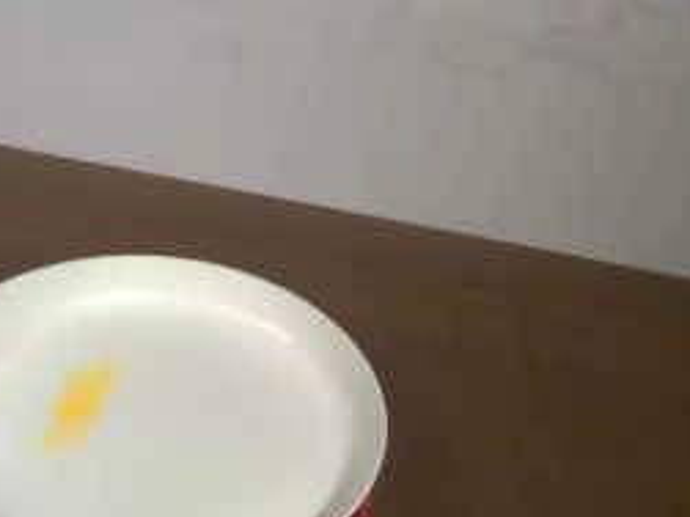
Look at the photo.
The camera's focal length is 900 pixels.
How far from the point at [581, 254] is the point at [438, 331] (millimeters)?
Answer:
Roughly 182 mm.
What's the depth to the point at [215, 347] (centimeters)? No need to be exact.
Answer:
Roughly 40 cm.
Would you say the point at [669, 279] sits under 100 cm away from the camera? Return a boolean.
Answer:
True
